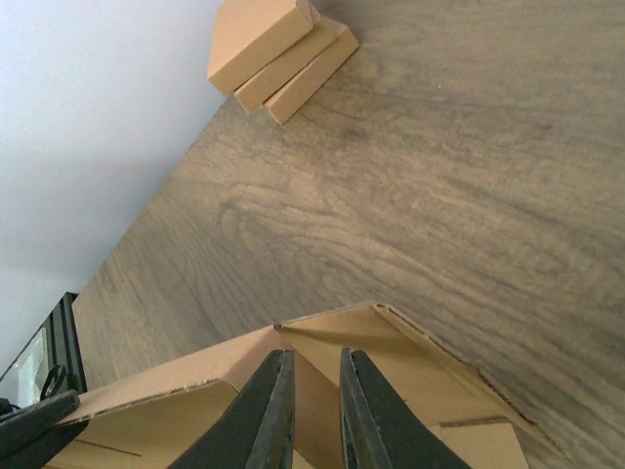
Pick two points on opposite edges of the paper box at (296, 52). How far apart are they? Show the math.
True size ≈ 14.0 cm
Edge pixels: (244, 107), (329, 19)
Size in pixels = √((329 - 244)² + (107 - 19)²) = 122 px
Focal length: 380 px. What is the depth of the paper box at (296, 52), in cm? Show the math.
Depth = focal length · true size / size in pixels = 380 · 14.0 / 122 = 43.6 cm
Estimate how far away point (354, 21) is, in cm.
50.2
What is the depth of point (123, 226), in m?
0.680
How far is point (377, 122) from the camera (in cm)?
37.4
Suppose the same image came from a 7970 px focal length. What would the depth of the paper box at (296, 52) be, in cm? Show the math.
Depth = focal length · true size / size in pixels = 7970 · 14.0 / 122 = 914.6 cm
